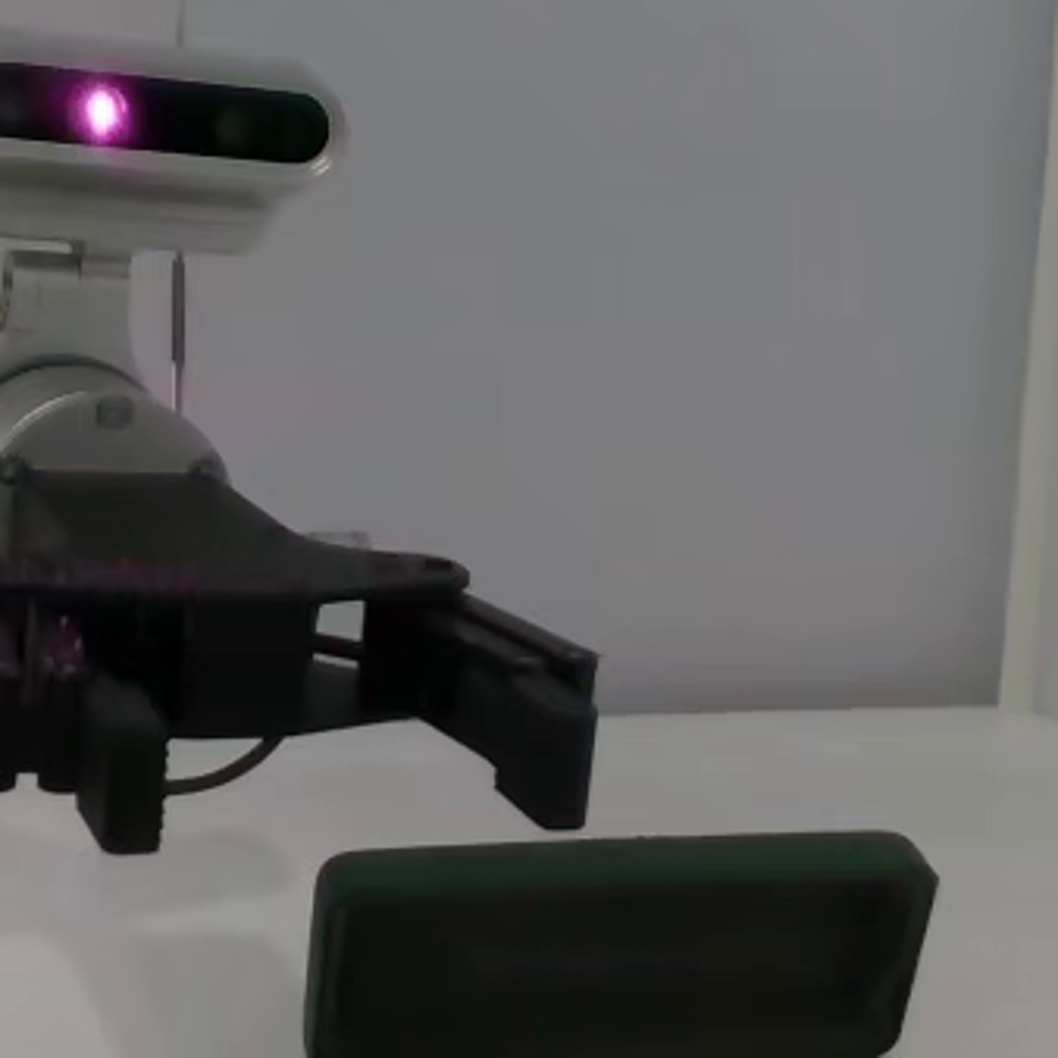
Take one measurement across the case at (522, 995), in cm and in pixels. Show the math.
Actual size ≈ 17.1 cm
Opposite edges: (308, 995), (909, 995)
Size in the image = 909 - 308 = 601 px
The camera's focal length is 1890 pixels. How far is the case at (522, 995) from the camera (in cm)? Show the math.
Depth = focal length · actual size / size in the image = 1890 · 17.1 / 601 = 53.8 cm
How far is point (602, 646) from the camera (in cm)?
85.9
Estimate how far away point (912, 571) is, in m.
0.88
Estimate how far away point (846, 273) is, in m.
0.85
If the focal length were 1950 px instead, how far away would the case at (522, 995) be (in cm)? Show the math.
Depth = focal length · actual size / size in the image = 1950 · 17.1 / 601 = 55.5 cm
